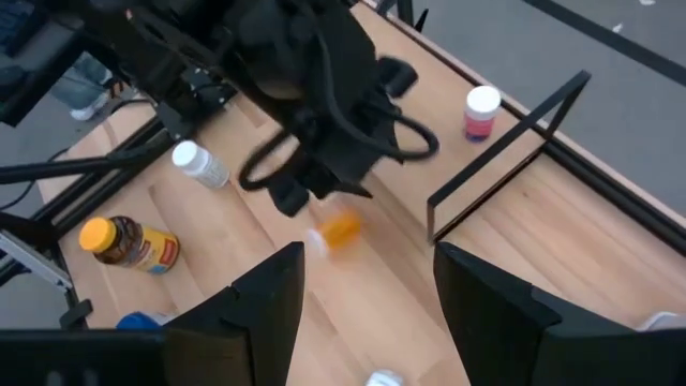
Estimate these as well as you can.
1. Not the length, the width: how wide is the small orange bottle located at <337, 232> (cm)? No need to be exact.
roughly 4 cm
2. If I'm looking through this camera, how far away is the white-capped bottle located at <200, 166> (cm)? No need to be exact.
roughly 55 cm
3. How far is the small orange bottle located at <337, 232> away from the white-capped bottle located at <200, 166> (cm)? No need to be exact.
roughly 24 cm
